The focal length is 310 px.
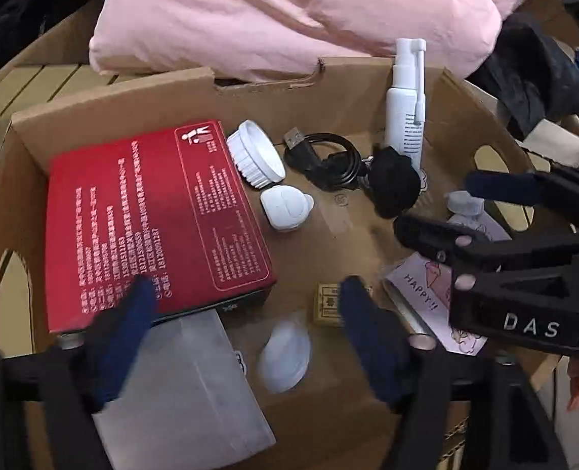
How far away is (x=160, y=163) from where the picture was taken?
144 mm

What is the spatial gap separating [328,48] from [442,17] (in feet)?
0.324

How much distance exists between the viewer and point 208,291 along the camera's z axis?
12.1 cm

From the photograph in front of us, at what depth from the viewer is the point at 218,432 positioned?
0.305 feet

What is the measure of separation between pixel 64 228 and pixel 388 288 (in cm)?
17.1

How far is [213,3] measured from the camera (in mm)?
165

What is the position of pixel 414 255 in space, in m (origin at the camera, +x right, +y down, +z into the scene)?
(0.075, 0.013, 0.177)

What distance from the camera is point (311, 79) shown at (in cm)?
17.5

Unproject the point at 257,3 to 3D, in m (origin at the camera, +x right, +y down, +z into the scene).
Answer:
(-0.017, -0.158, 0.171)

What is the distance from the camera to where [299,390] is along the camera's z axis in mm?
141

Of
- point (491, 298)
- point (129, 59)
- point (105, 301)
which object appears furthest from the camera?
point (129, 59)

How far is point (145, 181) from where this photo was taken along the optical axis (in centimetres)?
13.8

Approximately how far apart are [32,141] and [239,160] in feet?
0.394

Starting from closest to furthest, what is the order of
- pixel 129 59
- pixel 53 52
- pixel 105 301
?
pixel 105 301 → pixel 129 59 → pixel 53 52

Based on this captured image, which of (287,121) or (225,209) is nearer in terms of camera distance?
(225,209)

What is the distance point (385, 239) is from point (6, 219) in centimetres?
21.1

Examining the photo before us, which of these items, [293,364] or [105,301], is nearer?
[105,301]

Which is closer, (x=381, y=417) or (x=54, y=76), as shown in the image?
(x=381, y=417)

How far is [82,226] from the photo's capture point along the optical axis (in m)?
0.121

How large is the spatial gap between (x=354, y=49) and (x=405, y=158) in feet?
0.309

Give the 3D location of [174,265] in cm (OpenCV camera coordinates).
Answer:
(-4.7, 1.3, 12.3)

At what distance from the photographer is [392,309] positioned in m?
0.167
